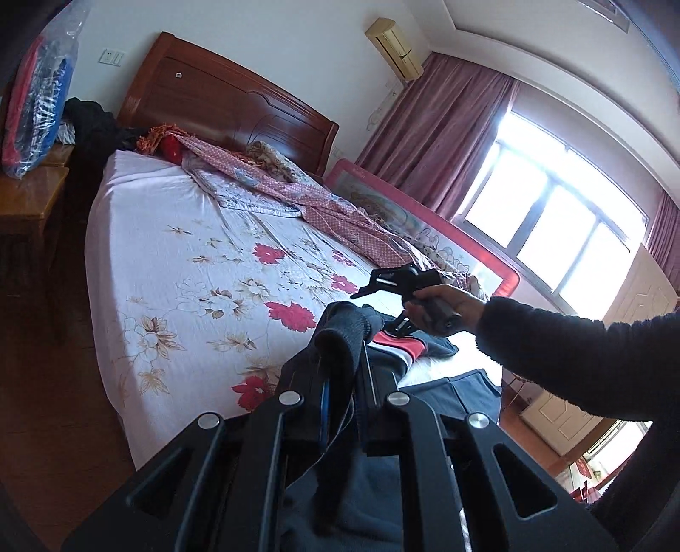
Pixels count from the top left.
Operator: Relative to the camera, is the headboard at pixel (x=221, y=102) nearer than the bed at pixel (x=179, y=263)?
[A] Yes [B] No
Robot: [B]
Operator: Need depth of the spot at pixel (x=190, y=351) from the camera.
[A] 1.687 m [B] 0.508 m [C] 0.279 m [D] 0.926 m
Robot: [C]
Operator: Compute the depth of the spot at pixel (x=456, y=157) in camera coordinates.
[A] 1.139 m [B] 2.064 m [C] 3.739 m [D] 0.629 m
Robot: [B]
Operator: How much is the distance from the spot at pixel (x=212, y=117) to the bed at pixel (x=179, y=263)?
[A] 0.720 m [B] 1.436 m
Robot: [B]
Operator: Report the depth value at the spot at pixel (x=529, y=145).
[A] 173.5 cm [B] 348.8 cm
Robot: [A]
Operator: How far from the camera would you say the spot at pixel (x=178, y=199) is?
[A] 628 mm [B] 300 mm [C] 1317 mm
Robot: [A]
